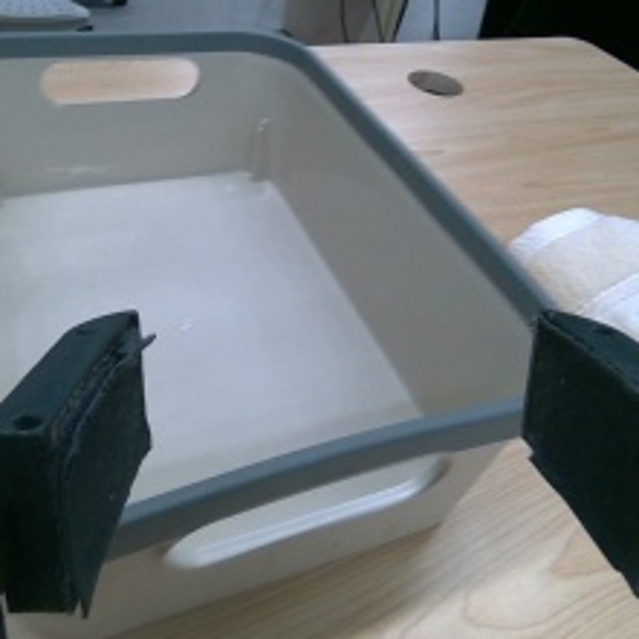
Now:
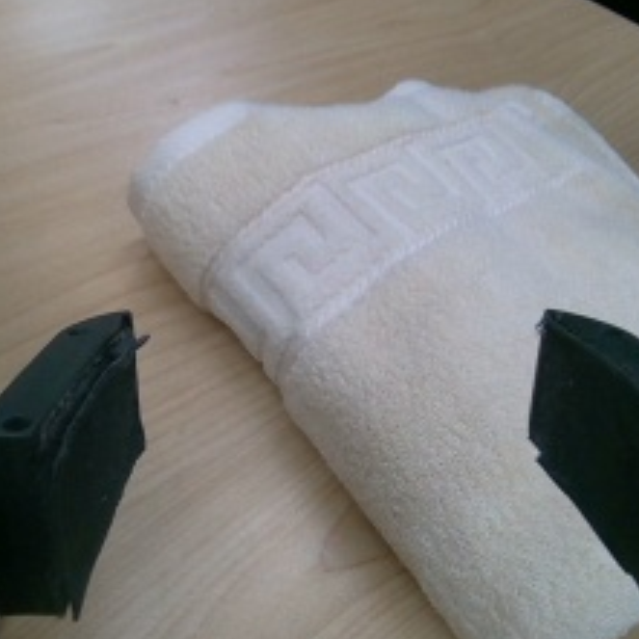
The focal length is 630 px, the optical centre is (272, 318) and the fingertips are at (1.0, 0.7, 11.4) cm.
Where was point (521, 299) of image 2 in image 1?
out of view
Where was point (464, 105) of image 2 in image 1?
out of view
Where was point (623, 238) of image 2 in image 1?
out of view
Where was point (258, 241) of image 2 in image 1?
[615, 301]
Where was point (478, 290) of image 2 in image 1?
out of view
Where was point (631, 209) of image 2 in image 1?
out of view
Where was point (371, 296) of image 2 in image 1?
out of view
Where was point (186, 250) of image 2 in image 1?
[559, 299]
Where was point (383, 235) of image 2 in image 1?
out of view
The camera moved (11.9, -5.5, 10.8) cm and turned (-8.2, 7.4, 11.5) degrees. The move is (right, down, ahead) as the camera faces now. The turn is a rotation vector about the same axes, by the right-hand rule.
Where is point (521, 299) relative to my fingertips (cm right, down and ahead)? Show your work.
Match in image 1: out of view, so can't triangulate
Depth by eye ≈ 18.1 cm
Right of the camera = (x − centre x) × depth / focal length = (521 − 272) × 18.1 / 630 = 7.2 cm
Down from the camera = (y − centre y) × depth / focal length = (299 − 318) × 18.1 / 630 = -0.5 cm
From the fingertips = (right, down, depth) − fingertips = (7.2, -0.5, 18.1) − (1.0, 0.7, 11.4) = (6.2, -1.2, 6.7) cm
Between the fingers? no
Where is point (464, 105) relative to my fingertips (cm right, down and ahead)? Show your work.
Match in image 1: out of view, so can't triangulate
Depth by eye ≈ 25.9 cm
Right of the camera = (x − centre x) × depth / focal length = (464 − 272) × 25.9 / 630 = 7.9 cm
Down from the camera = (y − centre y) × depth / focal length = (105 − 318) × 25.9 / 630 = -8.8 cm
From the fingertips = (right, down, depth) − fingertips = (7.9, -8.8, 25.9) − (1.0, 0.7, 11.4) = (6.9, -9.5, 14.5) cm
Between the fingers? no
